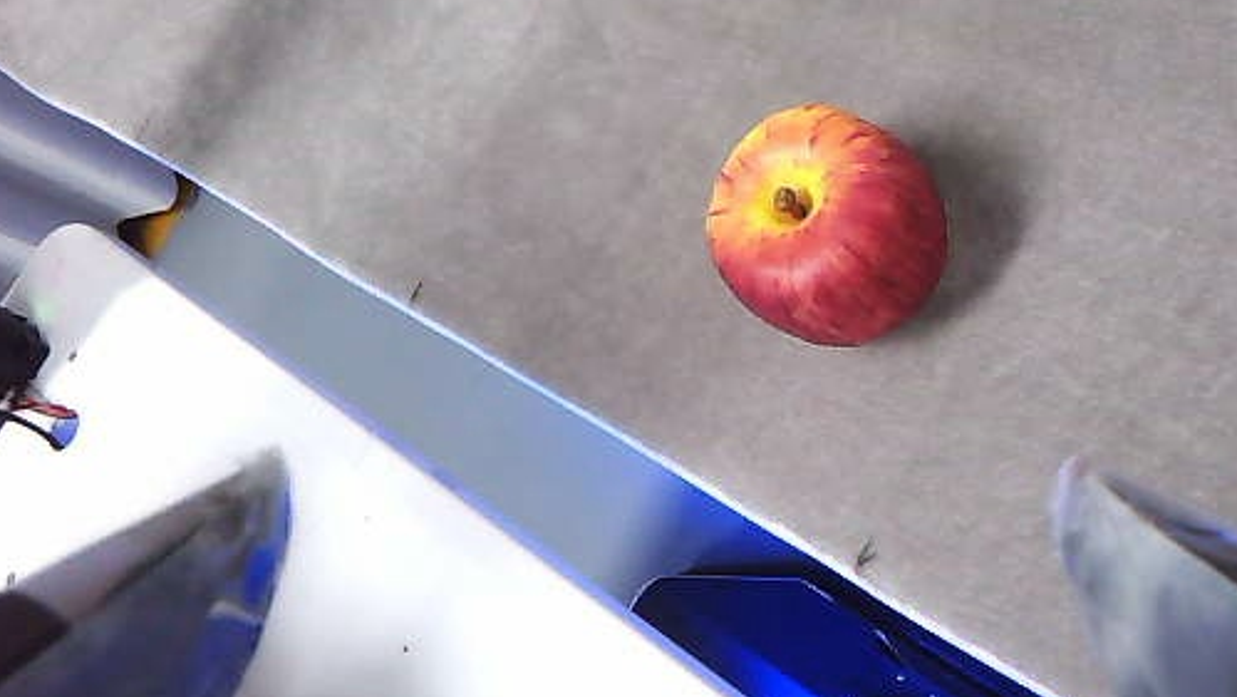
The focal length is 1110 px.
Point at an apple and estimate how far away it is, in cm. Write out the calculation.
Location: (826, 224)
Edge pixels: (718, 172), (938, 282)
Size in the image = √((938 - 718)² + (282 - 172)²) = 246 px
Actual size ≈ 7.4 cm
Distance = focal length · actual size / size in the image = 1110 · 7.4 / 246 = 33.4 cm
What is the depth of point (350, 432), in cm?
45.0
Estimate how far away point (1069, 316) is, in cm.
34.3
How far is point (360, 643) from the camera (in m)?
0.411
